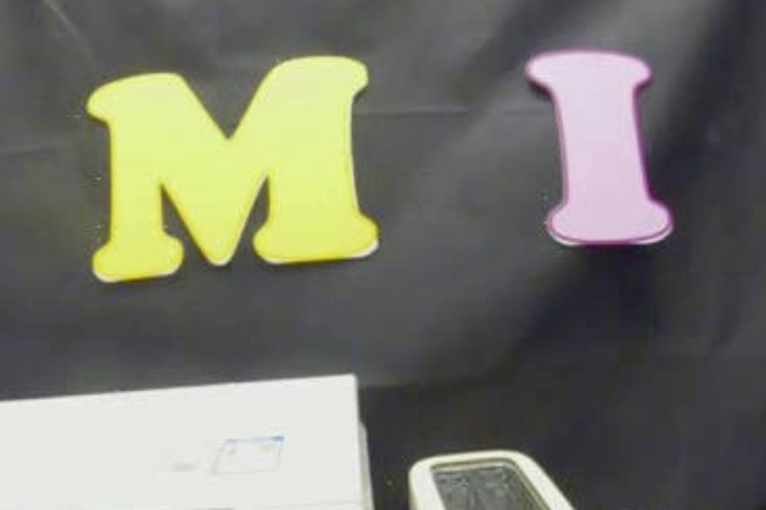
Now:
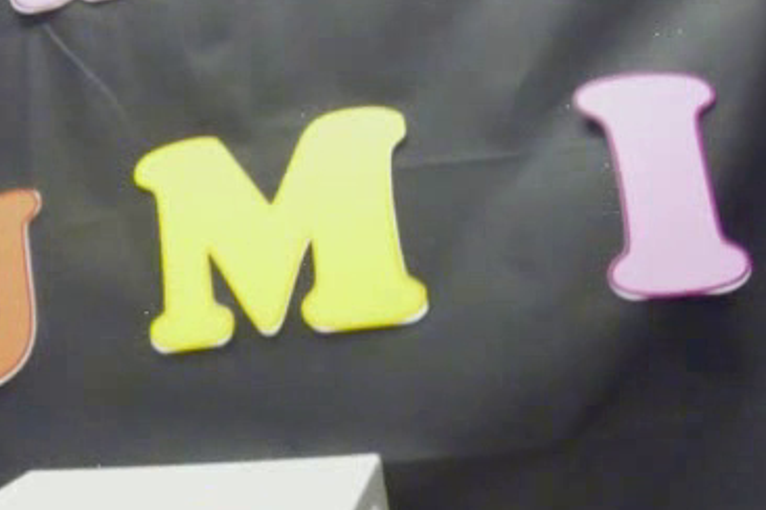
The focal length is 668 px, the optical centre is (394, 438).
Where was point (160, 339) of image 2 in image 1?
[103, 268]
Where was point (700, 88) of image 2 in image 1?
[639, 67]
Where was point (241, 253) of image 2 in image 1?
[195, 185]
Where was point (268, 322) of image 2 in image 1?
[219, 253]
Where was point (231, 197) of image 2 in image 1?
[188, 131]
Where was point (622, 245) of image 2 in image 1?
[561, 197]
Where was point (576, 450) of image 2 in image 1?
[505, 382]
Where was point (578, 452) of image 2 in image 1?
[507, 384]
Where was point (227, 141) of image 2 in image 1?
[188, 77]
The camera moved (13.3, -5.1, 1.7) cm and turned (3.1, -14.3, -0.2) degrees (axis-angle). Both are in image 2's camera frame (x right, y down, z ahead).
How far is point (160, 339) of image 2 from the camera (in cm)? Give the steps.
Same point in image 1: (103, 268)
Lens distortion: too large to triangulate
Depth by eye ~ 82.5 cm
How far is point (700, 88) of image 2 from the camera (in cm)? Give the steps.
Same point in image 1: (639, 67)
Lens distortion: too large to triangulate
Depth by eye ~ 61.5 cm
